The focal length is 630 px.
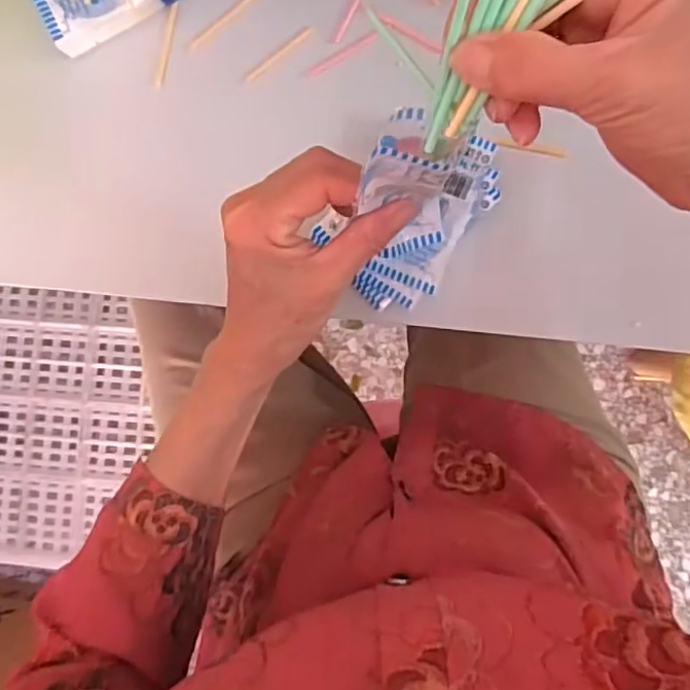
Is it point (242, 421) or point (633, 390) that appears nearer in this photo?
point (242, 421)

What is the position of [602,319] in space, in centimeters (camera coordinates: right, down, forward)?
(16.1, -1.9, 41.1)

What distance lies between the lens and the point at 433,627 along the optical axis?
0.955ft

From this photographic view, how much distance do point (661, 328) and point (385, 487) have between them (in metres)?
0.20

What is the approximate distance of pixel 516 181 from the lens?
1.294 ft

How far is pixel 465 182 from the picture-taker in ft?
1.28

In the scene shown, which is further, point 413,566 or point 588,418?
point 588,418

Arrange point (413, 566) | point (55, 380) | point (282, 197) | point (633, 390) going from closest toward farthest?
point (282, 197) < point (413, 566) < point (55, 380) < point (633, 390)

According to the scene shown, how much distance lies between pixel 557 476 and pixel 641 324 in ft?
0.47

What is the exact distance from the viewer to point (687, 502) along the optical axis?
1.10 metres

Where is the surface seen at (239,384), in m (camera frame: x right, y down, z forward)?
(-0.055, 0.019, 0.323)

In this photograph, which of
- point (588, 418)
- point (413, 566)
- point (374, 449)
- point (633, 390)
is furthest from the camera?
point (633, 390)

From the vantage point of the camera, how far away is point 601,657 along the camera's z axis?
269 millimetres

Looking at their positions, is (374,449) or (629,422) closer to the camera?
(374,449)

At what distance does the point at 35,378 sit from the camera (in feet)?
2.49

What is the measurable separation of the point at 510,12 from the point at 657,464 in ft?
3.40

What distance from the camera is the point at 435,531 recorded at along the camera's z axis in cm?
39.1

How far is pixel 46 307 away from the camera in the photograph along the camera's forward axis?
75.7 centimetres

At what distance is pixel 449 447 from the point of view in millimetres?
483

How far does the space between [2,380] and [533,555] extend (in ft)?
2.15

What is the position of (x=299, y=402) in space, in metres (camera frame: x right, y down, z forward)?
(-0.044, 0.051, 0.590)

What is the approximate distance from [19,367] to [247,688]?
0.61 meters

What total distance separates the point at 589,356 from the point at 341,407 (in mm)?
623
